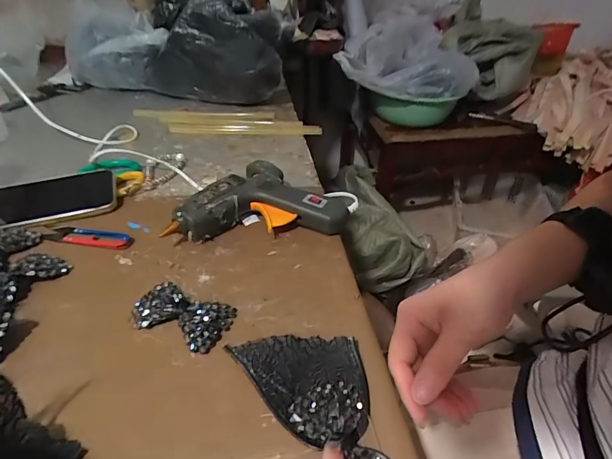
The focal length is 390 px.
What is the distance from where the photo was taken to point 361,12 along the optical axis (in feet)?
4.070

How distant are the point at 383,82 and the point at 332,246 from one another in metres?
0.741

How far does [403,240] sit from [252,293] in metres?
0.817

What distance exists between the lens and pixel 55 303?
0.387 m

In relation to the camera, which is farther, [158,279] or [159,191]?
[159,191]

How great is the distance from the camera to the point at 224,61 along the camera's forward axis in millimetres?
708

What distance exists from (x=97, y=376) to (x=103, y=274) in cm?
12.9

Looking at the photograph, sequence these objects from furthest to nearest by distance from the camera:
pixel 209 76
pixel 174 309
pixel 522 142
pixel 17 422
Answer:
pixel 522 142
pixel 209 76
pixel 174 309
pixel 17 422

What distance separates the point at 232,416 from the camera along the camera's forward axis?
0.975ft

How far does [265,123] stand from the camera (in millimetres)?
716

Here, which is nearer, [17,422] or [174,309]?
[17,422]

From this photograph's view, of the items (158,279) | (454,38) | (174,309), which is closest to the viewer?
(174,309)

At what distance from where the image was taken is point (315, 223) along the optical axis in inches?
18.27

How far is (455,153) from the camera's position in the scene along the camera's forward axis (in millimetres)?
1322

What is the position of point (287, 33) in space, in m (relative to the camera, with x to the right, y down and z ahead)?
(-0.046, -0.481, 0.947)

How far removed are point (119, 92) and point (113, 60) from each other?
94 mm

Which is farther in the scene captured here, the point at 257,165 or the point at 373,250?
the point at 373,250

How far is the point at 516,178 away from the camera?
164.0cm

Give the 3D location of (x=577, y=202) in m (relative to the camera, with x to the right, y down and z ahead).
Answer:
(0.269, -0.027, 0.384)

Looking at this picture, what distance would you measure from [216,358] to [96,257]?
205 millimetres

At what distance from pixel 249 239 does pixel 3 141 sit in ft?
1.626

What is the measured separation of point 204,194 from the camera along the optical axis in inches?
17.71

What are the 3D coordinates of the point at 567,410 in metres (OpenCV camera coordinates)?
(0.220, 0.152, 0.325)
